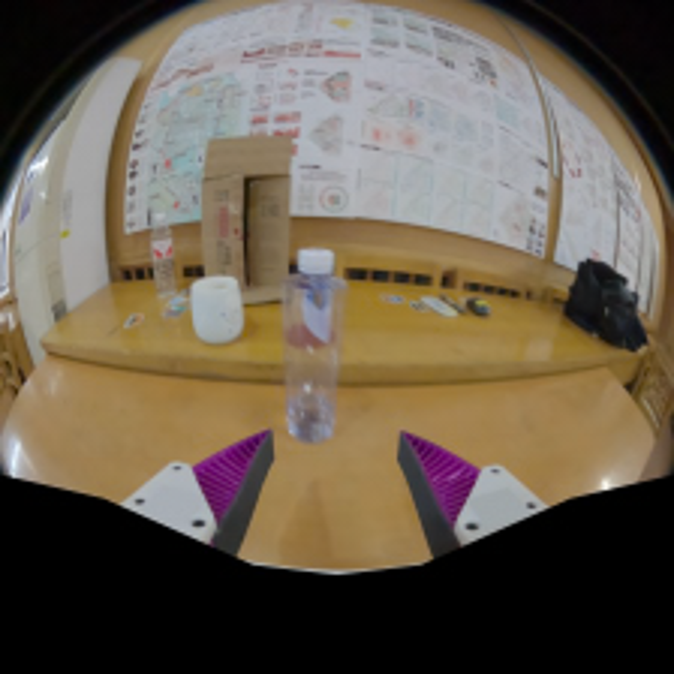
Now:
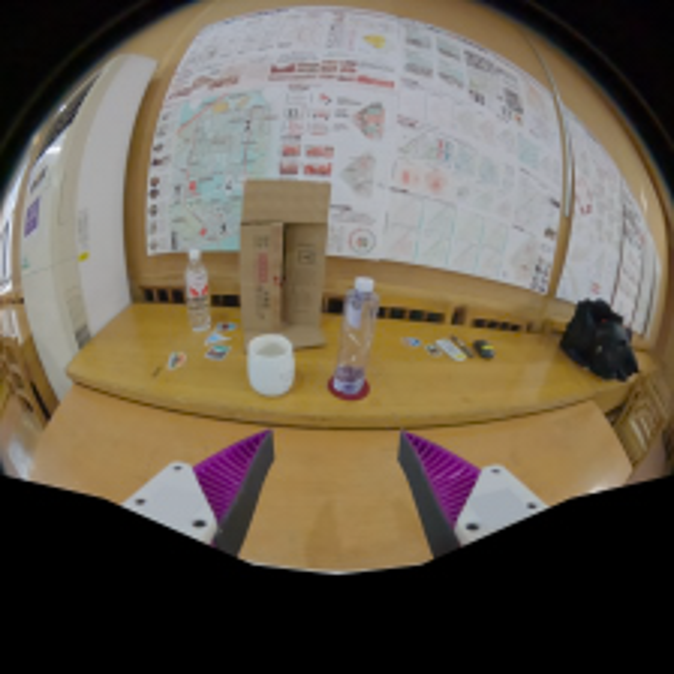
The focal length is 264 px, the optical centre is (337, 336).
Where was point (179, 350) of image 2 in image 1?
[138, 311]
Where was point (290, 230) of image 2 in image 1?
[252, 184]
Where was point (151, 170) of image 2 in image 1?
[132, 153]
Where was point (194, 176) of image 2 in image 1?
[169, 154]
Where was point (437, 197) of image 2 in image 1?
[412, 152]
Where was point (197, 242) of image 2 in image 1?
[170, 215]
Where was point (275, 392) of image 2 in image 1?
[221, 339]
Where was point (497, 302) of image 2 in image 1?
[491, 265]
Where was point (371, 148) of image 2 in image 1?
[339, 110]
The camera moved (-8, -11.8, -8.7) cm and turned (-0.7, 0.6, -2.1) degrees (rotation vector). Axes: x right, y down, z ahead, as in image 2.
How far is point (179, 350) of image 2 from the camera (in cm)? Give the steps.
Match in image 1: (138, 311)
Lens distortion: too large to triangulate
Estimated depth ~ 58.6 cm
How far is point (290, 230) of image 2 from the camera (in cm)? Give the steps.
Match in image 1: (252, 184)
Lens distortion: too large to triangulate
Estimated depth ~ 63.1 cm
